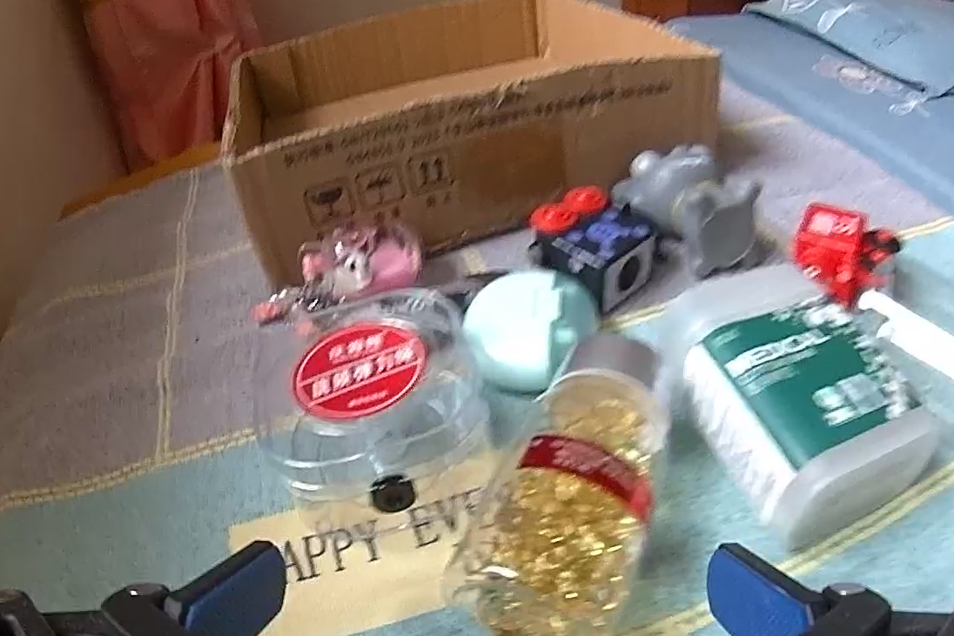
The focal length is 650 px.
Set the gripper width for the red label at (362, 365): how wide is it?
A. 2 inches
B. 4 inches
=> A.
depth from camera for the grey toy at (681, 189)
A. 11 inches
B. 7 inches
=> A.
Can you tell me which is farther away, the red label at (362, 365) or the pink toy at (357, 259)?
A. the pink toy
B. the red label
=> A.
